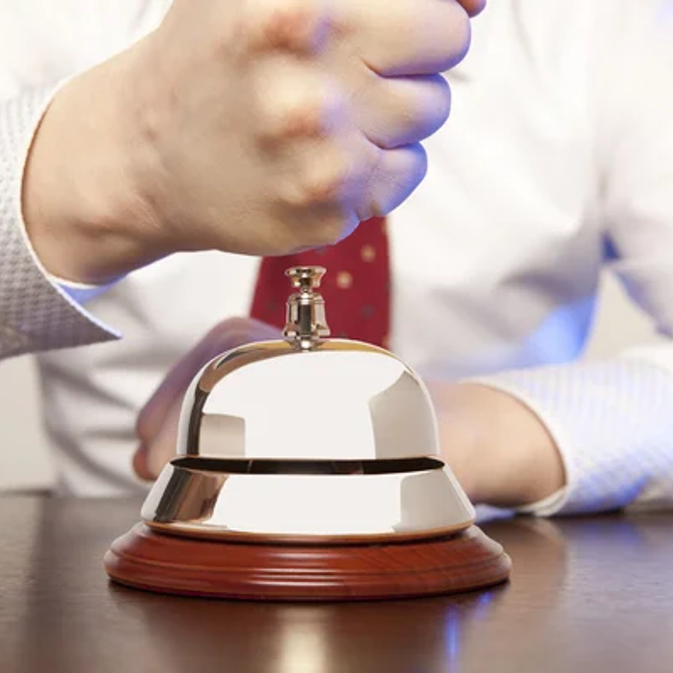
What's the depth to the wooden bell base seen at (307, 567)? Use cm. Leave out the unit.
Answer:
47.9
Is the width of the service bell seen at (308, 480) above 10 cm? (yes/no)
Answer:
no
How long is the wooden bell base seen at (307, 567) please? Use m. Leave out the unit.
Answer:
0.095
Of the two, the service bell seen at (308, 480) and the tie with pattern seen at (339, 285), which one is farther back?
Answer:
tie with pattern
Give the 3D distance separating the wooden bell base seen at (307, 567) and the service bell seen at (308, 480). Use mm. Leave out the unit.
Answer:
22
